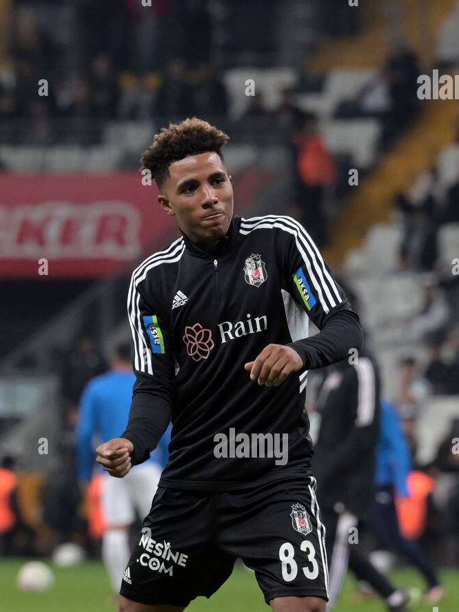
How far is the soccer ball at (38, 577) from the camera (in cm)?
1679.7
